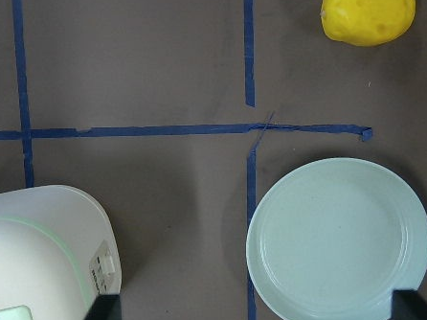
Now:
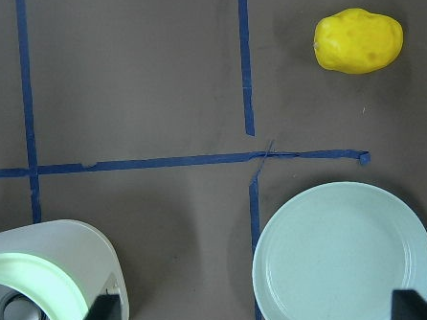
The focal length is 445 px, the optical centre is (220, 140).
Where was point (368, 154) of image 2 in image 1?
[370, 130]
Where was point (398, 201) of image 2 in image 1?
[399, 179]
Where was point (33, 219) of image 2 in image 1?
[26, 183]
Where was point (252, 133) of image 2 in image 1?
[252, 104]
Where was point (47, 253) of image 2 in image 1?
[36, 219]
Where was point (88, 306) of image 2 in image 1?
[77, 274]
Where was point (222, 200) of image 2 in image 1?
[219, 171]
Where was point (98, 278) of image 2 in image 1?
[89, 245]
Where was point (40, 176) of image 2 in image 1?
[33, 140]
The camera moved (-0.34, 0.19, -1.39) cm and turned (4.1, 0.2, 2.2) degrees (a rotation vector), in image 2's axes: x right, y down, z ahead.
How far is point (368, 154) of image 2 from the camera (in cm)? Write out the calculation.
In image 1: (370, 130)
Lens distortion: small
Corrected for the turn = (370, 130) rotated by (-4.1, -0.2, -2.2) degrees = (368, 156)
Shift in y = 156 − 154 = 2 px, too small to triangulate
Depth by eye ≈ 50.2 cm
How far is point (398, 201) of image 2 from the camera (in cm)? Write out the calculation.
In image 1: (399, 179)
Lens distortion: small
Corrected for the turn = (399, 179) rotated by (-4.1, -0.2, -2.2) degrees = (401, 204)
Shift in x = 401 − 398 = 3 px, too small to triangulate
Depth by eye ≈ 48.3 cm
